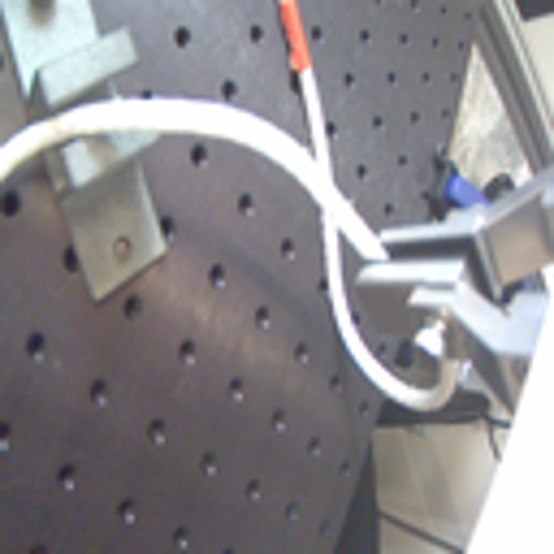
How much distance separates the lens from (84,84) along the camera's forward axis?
0.110 metres

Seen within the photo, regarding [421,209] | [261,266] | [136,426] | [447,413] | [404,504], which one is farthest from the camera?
[404,504]

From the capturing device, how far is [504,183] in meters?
0.551

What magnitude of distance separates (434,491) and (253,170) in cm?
89.7

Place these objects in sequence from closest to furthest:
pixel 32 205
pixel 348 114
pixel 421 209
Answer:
pixel 32 205 → pixel 348 114 → pixel 421 209

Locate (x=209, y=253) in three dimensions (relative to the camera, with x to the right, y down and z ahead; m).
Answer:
(-0.026, -0.008, 0.167)

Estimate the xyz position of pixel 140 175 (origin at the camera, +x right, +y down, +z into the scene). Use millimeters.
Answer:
(-47, -26, 146)

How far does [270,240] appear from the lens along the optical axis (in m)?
0.184

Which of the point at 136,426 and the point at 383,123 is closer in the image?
the point at 136,426

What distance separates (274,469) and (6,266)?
12.2 centimetres

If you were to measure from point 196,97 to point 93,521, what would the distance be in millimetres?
121

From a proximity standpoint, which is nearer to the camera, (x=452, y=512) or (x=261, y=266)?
(x=261, y=266)

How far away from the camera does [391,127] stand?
23.1 centimetres

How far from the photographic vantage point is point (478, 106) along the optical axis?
54.3 centimetres

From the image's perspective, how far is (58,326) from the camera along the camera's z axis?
0.438 ft

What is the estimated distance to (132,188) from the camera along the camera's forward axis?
14.4 centimetres

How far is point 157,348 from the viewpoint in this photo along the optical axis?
15.5 centimetres

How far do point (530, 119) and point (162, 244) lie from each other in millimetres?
424

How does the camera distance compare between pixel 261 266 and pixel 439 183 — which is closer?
pixel 261 266

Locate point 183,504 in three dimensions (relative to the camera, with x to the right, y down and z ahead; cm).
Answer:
(-3.7, 6.3, 16.1)

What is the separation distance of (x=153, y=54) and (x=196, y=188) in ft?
0.133

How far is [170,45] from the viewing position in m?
0.155

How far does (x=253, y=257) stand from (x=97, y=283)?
6.4cm
